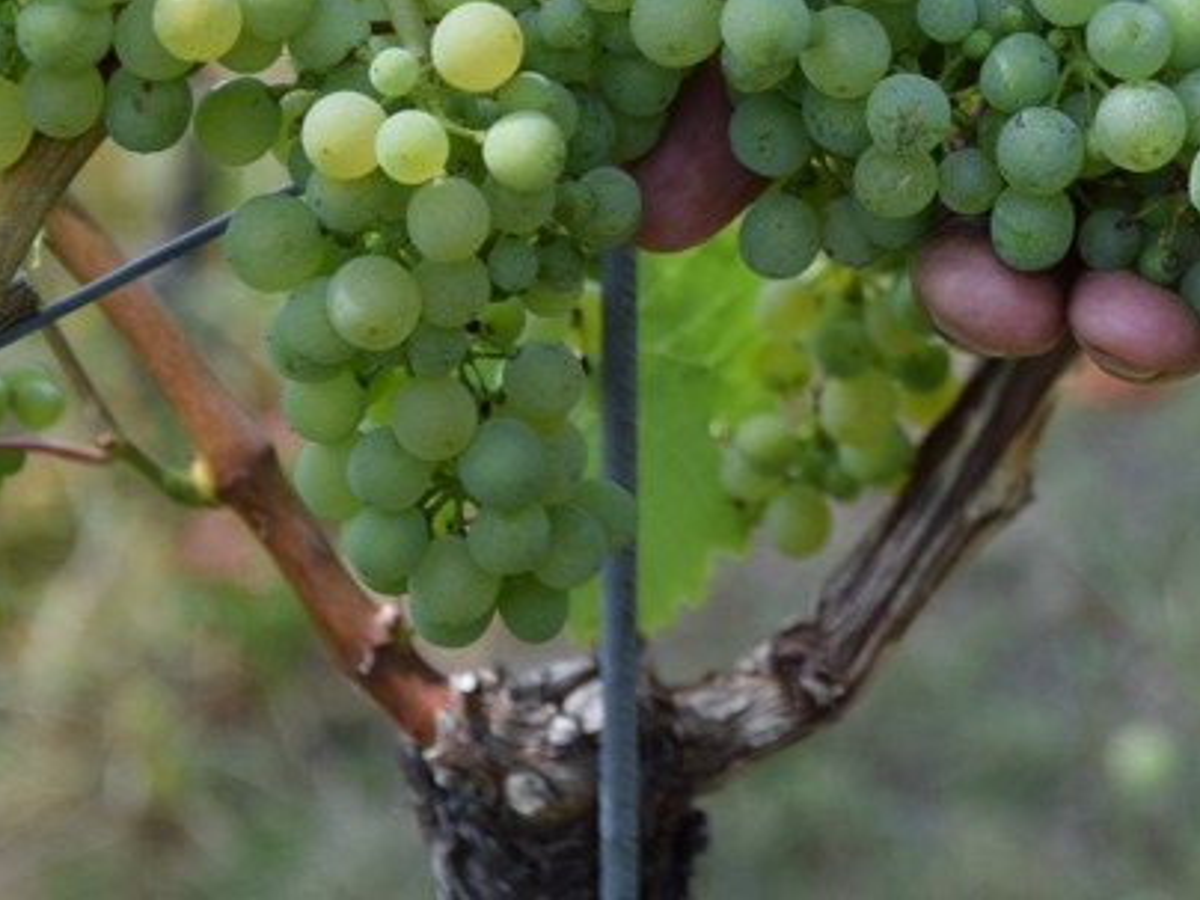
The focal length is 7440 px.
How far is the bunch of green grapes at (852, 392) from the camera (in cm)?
109.1
